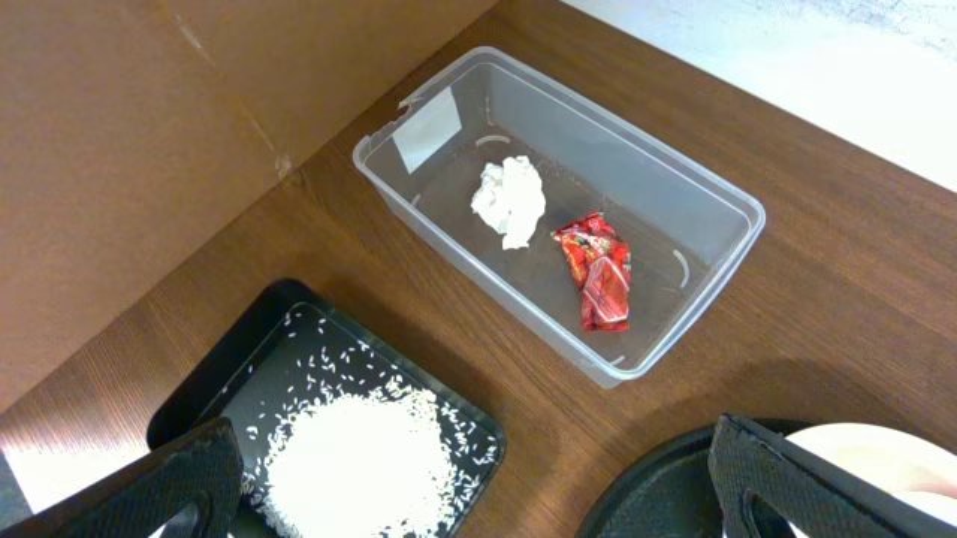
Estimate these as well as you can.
(1) Align with the red wrapper: left or right?
Solution: Right.
(2) Side of the black bin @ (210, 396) with respect to the end effector: left or right?
Solution: Left.
(3) distance left right from fingers to the crumpled white tissue, in cm?
Solution: Right: 2.8 cm.
